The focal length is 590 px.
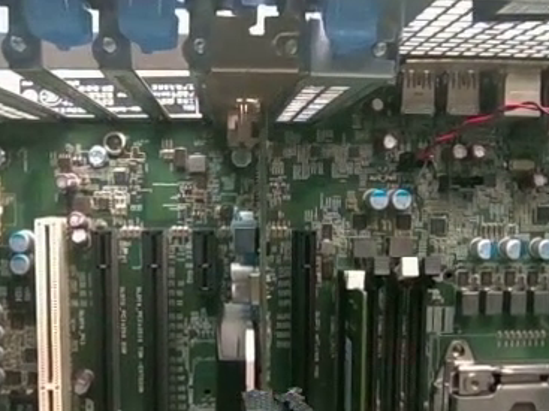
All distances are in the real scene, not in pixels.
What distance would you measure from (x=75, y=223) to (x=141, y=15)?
5.01 inches

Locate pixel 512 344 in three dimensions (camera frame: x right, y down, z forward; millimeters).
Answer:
(102, 60, 255)

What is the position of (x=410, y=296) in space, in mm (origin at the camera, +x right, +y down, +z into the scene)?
(56, 38, 244)

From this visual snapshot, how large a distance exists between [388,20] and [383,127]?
0.384ft

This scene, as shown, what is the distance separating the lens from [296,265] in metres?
0.243

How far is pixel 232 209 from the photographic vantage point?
24.3 centimetres

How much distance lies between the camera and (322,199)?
247mm

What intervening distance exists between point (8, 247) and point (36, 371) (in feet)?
0.174

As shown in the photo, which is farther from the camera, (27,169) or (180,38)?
(27,169)

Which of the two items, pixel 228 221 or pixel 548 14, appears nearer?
pixel 548 14

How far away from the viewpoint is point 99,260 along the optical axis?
0.230m

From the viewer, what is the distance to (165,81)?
154mm

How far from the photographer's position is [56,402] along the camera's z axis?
0.225 metres

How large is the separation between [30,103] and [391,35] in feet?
0.387

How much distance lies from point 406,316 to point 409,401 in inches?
1.48

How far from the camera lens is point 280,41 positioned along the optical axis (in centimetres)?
13.1

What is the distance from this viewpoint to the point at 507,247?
0.807ft

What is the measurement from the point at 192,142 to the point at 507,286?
147 millimetres

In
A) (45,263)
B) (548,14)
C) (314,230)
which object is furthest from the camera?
(314,230)

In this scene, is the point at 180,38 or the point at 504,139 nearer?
the point at 180,38

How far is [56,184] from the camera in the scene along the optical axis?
9.31 inches

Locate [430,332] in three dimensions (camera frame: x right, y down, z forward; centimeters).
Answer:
(6.6, 5.4, 25.2)

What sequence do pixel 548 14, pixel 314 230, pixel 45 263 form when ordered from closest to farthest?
pixel 548 14, pixel 45 263, pixel 314 230
